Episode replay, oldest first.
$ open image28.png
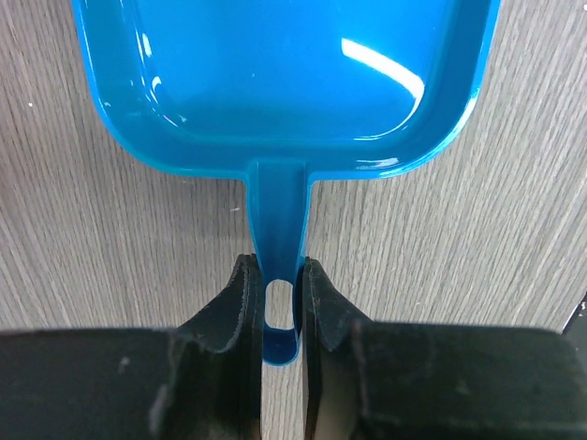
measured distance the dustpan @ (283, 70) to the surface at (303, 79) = 0.008m
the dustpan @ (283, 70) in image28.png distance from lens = 0.128m
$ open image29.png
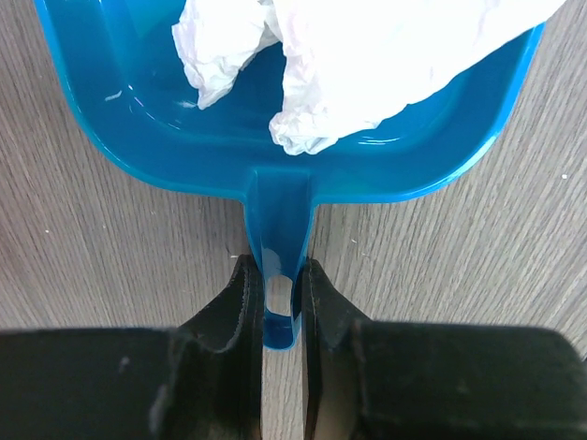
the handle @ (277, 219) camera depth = 0.118m
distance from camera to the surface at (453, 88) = 0.107m
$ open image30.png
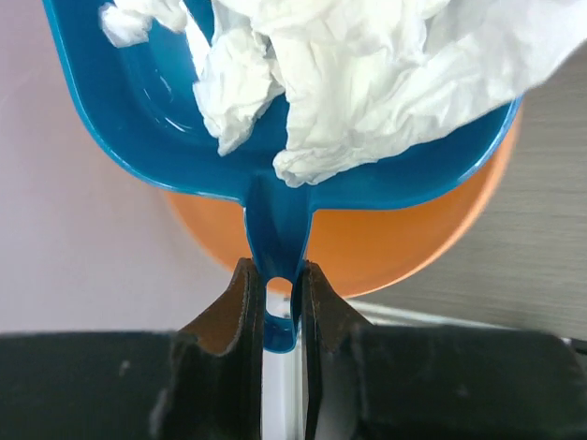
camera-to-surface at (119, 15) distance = 0.098m
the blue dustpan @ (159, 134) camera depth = 0.116m
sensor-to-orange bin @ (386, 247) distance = 0.242m
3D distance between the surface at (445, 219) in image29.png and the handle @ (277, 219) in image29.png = 0.064m
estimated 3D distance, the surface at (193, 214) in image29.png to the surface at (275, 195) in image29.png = 0.044m
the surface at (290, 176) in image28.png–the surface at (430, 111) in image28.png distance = 0.055m
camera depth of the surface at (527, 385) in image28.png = 0.032m
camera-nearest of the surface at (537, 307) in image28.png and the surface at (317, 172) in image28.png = The surface at (317, 172) in image28.png
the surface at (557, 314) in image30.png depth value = 0.401m
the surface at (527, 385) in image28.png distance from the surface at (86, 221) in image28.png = 0.169m
